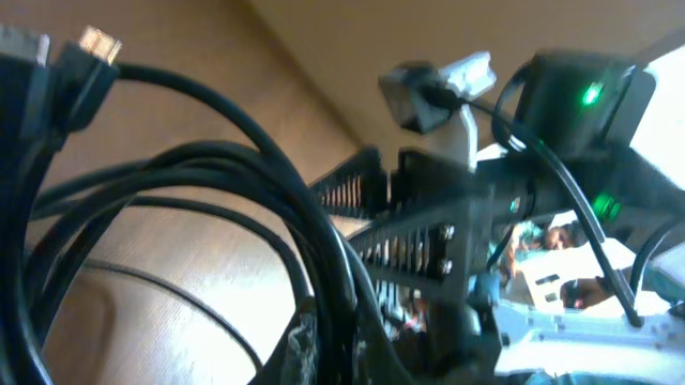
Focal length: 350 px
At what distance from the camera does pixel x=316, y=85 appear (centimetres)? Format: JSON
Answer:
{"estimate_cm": 79.9}
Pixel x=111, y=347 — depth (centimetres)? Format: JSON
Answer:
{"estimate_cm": 23.6}
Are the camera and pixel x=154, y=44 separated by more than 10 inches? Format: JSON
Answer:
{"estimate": true}
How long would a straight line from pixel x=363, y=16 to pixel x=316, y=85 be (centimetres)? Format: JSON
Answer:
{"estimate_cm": 17.6}
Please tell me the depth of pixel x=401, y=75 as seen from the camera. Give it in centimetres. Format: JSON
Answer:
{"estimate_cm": 22.0}
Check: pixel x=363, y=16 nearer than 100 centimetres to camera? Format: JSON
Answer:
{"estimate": true}
